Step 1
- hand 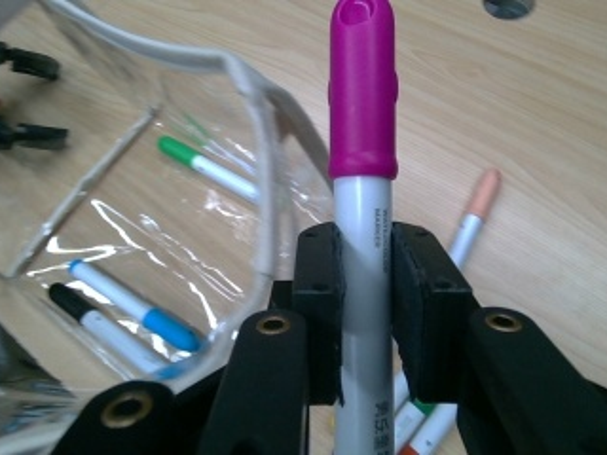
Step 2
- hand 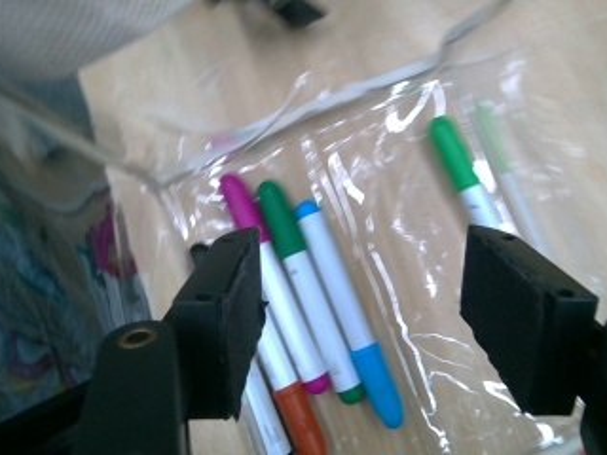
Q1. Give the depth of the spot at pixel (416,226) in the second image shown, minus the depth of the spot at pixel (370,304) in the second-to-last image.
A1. 15.2 cm

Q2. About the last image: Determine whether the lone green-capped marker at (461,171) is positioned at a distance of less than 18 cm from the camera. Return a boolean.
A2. false

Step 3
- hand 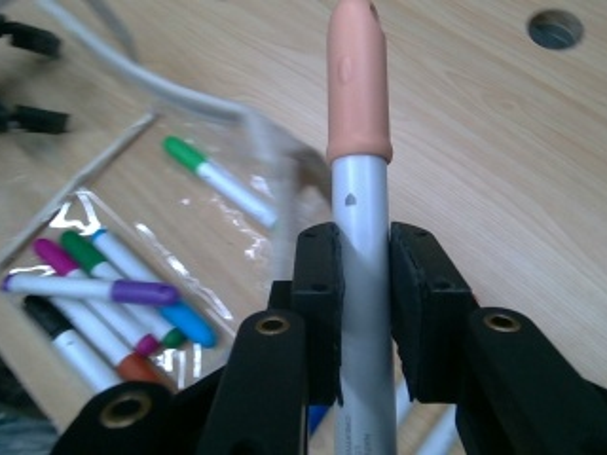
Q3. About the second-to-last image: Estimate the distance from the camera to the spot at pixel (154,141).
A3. approximately 26.3 cm

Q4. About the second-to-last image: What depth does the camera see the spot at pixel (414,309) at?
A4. approximately 24.0 cm

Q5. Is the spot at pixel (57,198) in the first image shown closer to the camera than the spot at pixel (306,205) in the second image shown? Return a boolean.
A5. false

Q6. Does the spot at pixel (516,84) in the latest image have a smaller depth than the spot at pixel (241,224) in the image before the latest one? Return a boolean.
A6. false

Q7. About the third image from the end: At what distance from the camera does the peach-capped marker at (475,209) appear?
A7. approximately 30.8 cm

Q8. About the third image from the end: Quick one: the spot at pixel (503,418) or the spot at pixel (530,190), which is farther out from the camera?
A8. the spot at pixel (530,190)

